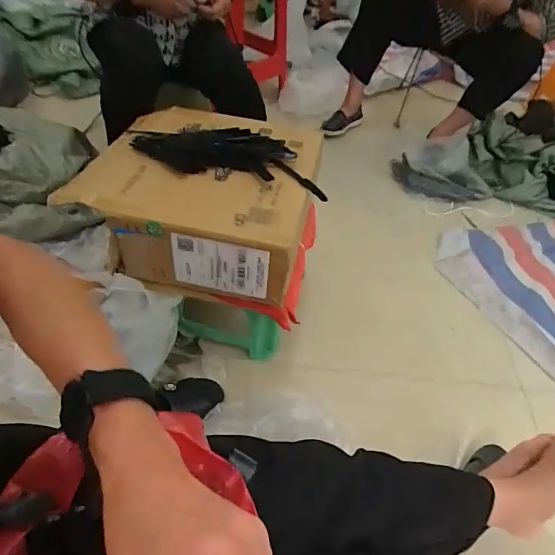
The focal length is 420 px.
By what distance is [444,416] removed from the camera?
87.3cm

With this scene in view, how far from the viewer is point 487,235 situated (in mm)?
1257

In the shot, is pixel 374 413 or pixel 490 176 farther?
pixel 490 176

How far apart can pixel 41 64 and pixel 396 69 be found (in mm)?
1500

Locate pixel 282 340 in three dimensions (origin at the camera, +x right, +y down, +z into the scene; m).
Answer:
(0.014, 0.170, 1.130)

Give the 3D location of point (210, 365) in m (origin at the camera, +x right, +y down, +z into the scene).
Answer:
(-0.134, 0.176, 0.847)

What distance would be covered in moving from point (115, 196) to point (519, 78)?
123.6 cm

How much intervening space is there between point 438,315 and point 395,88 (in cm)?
123.1

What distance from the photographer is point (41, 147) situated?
98.0 centimetres

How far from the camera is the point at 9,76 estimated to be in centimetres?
136.8

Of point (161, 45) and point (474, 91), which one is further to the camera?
point (474, 91)

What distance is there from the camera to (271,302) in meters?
0.689

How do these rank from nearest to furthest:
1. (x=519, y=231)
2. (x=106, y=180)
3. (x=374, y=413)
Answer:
(x=106, y=180) → (x=374, y=413) → (x=519, y=231)

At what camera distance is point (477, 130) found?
1.513m

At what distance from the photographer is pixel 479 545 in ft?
2.323

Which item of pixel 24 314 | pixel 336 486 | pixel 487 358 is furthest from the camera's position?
pixel 487 358

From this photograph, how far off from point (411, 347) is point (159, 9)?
1054mm

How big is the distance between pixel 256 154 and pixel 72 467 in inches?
22.70

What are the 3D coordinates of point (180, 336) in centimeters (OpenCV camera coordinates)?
(-19.8, 12.1, 85.9)

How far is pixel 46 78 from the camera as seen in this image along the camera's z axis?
1589mm

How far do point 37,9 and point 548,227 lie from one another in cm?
212.2

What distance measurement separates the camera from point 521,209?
1387mm
